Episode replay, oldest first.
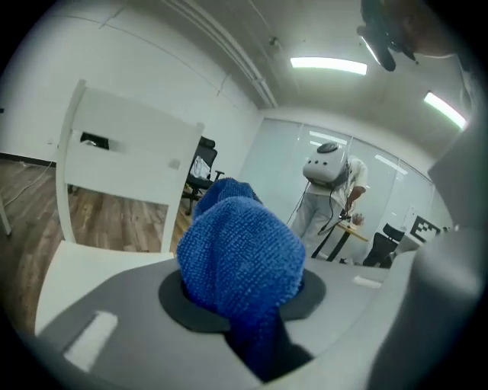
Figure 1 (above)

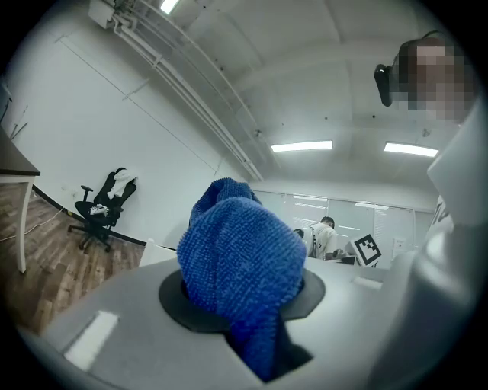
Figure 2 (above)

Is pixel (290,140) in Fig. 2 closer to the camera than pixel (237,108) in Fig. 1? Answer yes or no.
no

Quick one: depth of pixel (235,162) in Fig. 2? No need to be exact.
349 cm

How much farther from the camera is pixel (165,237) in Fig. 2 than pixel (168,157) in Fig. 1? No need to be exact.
178 cm

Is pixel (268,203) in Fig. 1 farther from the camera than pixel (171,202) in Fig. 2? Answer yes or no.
yes

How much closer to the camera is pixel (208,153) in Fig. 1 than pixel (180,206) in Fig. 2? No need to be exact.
35 cm

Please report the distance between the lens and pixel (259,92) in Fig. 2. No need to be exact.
210 cm

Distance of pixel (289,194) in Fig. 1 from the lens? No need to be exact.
241 cm

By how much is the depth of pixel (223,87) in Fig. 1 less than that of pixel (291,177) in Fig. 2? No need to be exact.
123 cm

